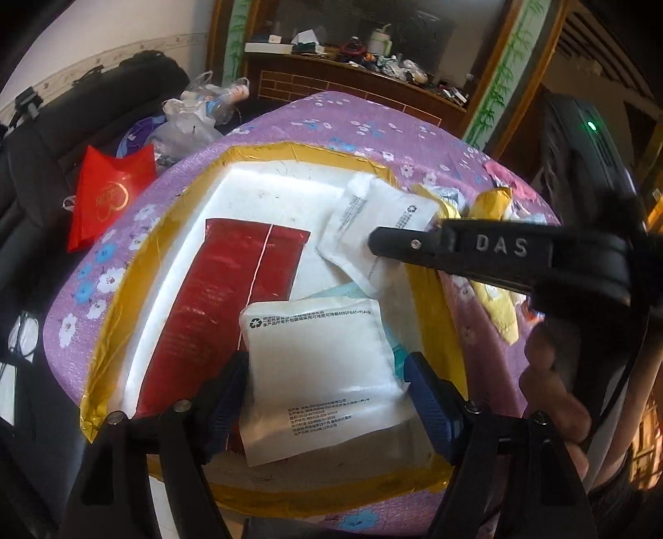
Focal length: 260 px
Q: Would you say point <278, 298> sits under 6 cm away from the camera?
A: No
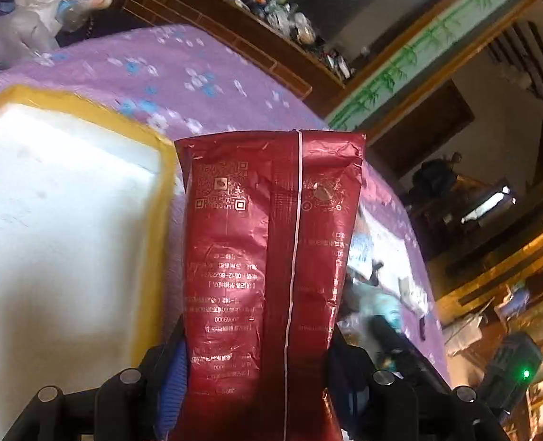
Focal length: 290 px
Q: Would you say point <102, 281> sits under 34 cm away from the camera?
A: Yes
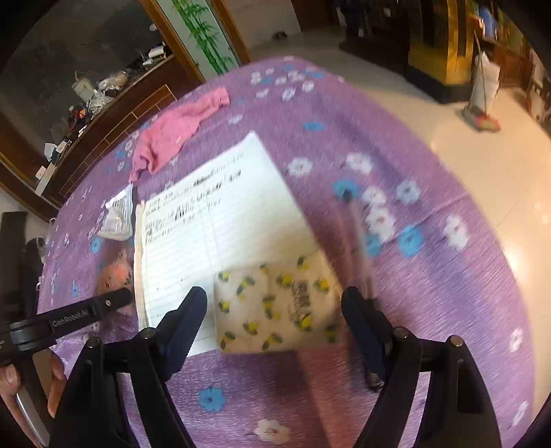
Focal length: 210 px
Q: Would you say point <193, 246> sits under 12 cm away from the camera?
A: No
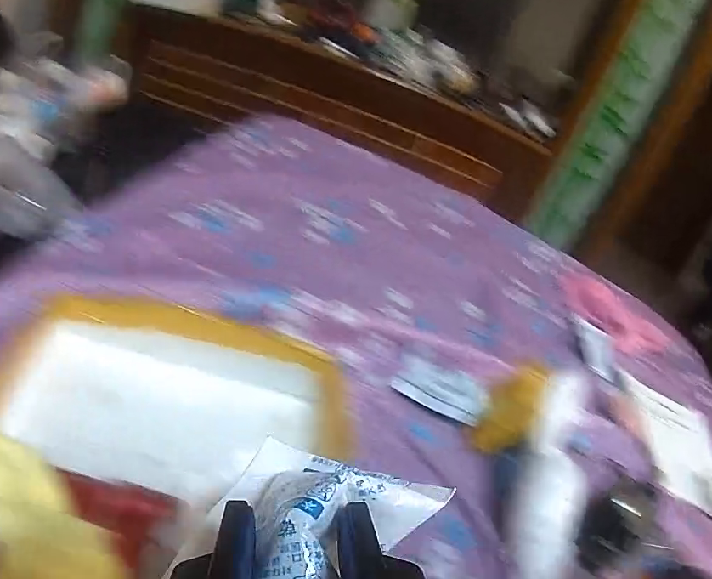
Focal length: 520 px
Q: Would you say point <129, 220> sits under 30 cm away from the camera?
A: No
